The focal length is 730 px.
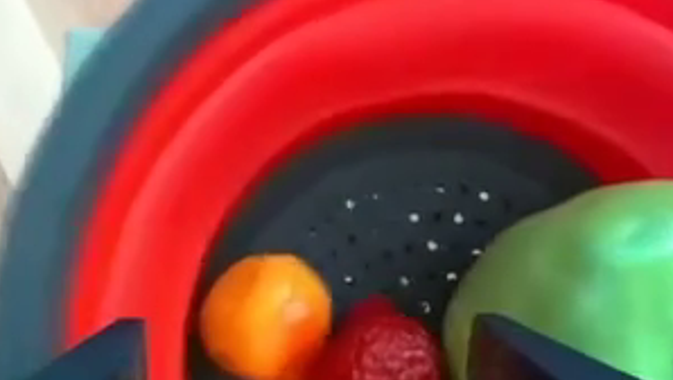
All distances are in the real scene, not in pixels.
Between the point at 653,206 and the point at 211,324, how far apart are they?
9.8 centimetres

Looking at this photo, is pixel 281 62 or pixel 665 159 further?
pixel 665 159

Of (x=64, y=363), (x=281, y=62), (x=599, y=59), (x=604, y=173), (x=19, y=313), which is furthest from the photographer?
(x=604, y=173)

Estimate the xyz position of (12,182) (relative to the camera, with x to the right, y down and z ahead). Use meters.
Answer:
(-0.147, -0.004, 0.320)

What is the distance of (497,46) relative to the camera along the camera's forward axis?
180 millimetres

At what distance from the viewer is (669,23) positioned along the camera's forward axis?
6.89 inches

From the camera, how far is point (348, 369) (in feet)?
0.55

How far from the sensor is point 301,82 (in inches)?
6.45

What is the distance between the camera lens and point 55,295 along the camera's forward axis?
114mm

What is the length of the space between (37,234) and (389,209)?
0.10 metres

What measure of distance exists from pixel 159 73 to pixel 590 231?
0.09m

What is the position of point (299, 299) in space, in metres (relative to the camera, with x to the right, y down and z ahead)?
(-0.009, 0.026, 0.170)

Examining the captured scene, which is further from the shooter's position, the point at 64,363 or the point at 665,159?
the point at 665,159

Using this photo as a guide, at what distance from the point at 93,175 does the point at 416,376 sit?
3.52 inches

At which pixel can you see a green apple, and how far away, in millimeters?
[656,313], 140 millimeters

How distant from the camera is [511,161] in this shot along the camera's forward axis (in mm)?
203

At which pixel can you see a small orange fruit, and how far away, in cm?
(265, 320), 16.7 cm

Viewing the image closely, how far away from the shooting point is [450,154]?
20.0 centimetres

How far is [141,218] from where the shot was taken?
0.14m
